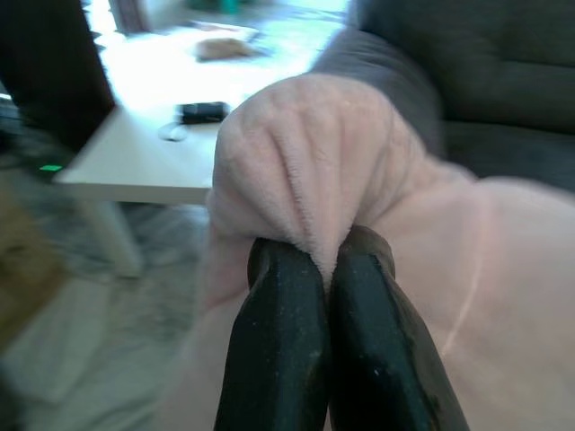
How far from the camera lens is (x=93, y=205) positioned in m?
0.812

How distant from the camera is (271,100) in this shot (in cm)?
8.7

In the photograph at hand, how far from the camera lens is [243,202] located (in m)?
0.086

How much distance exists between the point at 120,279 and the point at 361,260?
1.074 meters

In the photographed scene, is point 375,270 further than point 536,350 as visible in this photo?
No

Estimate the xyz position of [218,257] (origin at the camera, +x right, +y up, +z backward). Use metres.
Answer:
(-0.022, -0.013, -0.108)

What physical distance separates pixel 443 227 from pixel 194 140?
81.4 cm

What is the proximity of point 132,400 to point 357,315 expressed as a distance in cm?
92.0

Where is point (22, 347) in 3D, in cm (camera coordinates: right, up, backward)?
(-65.2, -32.3, -87.7)

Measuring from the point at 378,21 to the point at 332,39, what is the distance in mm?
103

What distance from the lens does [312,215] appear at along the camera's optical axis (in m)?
0.075

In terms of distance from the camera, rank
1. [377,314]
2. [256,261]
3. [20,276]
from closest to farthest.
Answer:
[377,314], [256,261], [20,276]

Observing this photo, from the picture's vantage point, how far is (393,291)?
0.215 feet

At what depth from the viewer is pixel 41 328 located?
2.977ft

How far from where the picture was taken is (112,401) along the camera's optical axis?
0.806 m

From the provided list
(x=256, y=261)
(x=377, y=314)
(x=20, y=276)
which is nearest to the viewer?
(x=377, y=314)

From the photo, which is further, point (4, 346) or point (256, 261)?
point (4, 346)

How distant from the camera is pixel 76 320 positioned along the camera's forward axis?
92.1 centimetres

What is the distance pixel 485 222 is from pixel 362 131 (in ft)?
0.195

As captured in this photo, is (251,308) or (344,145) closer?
(251,308)

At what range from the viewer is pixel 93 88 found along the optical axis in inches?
37.46

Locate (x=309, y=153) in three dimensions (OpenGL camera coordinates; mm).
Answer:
(4, 13, -80)

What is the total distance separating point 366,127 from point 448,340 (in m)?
0.062
